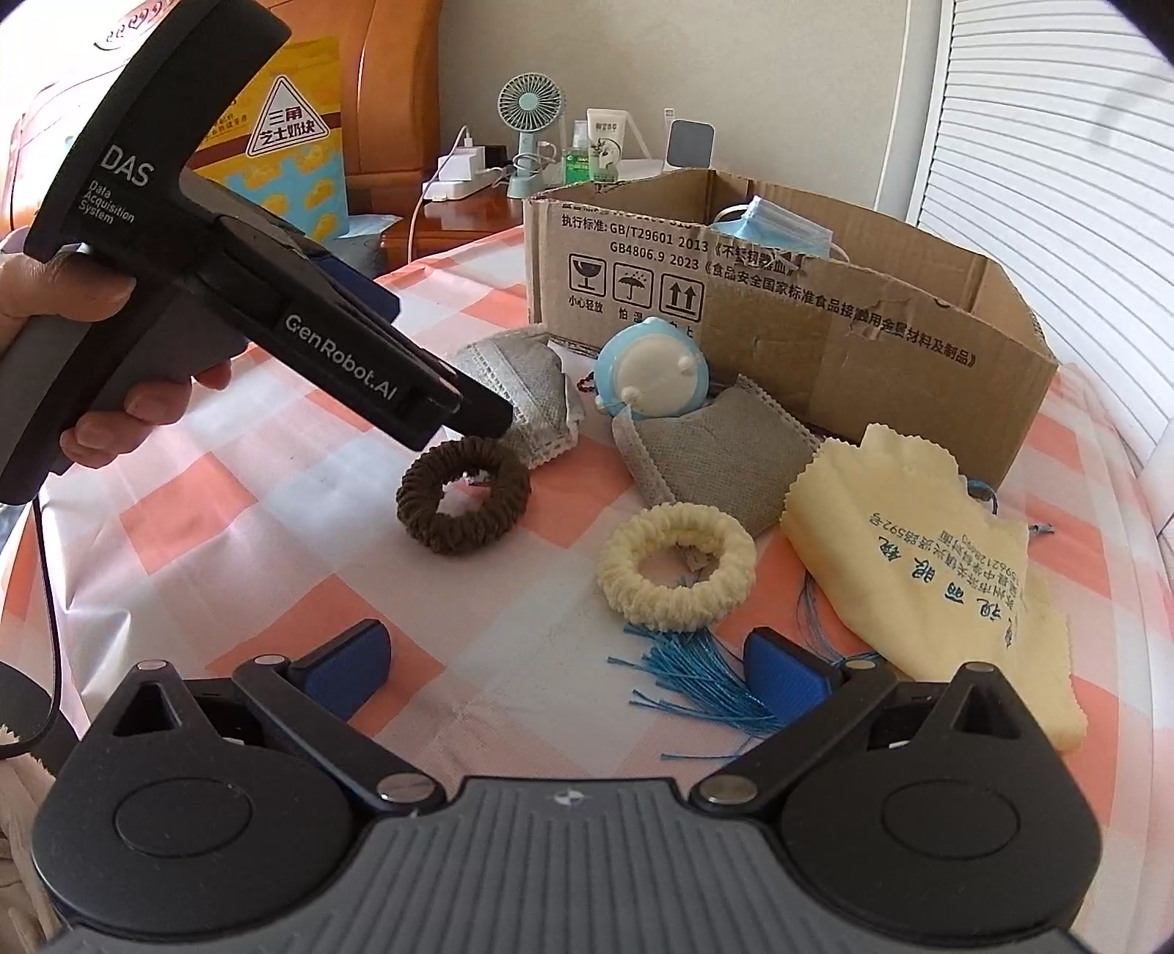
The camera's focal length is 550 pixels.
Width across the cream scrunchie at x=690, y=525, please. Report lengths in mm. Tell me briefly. Edge to edge, the cream scrunchie at x=690, y=525 spans 46 millimeters.
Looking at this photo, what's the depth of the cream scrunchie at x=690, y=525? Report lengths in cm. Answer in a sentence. The range from the camera to the cream scrunchie at x=690, y=525 is 16.5 centimeters.
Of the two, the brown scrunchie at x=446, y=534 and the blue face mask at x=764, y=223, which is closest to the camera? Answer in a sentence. Comparing the brown scrunchie at x=446, y=534 and the blue face mask at x=764, y=223, the smaller distance from the camera belongs to the brown scrunchie.
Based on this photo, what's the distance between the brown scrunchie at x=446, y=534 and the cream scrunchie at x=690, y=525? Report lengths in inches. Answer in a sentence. The vector from the brown scrunchie at x=446, y=534 to the cream scrunchie at x=690, y=525 has a length of 3.0 inches.
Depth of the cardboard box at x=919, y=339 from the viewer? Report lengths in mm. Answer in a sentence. The cardboard box at x=919, y=339 has a depth from the camera of 172 millimeters.
